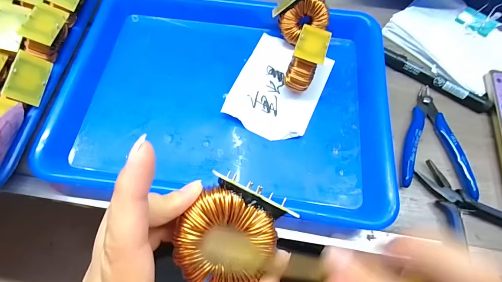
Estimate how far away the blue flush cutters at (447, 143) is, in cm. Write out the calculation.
Edges: (423, 86), (477, 199)
Real span ≈ 13.0 cm
Span in pixels = √((477 − 423)² + (199 − 86)²) = 125 px
Focal length ≈ 270 px
Depth = focal length × real span ÷ span in pixels = 270 × 13.0 ÷ 125 = 28.1 cm
